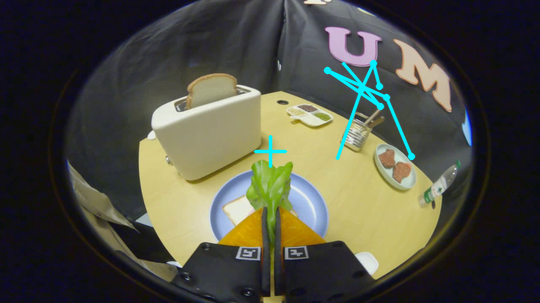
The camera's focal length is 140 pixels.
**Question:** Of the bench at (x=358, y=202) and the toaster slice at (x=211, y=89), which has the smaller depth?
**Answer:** the toaster slice

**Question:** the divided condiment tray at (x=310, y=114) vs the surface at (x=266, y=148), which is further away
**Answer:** the divided condiment tray at (x=310, y=114)

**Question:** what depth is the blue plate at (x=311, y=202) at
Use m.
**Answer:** 0.24 metres

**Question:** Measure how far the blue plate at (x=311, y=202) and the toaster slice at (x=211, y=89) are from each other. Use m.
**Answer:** 0.29 metres

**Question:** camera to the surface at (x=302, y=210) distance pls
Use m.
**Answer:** 0.24 metres

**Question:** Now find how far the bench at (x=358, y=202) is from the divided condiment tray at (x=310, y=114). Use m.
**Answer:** 0.40 metres

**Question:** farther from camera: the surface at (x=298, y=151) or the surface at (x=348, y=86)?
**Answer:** the surface at (x=348, y=86)

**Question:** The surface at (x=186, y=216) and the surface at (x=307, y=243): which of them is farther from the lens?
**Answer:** the surface at (x=186, y=216)

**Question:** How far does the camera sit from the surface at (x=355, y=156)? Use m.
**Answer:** 0.37 metres

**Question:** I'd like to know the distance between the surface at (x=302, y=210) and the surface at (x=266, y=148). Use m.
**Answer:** 0.21 metres

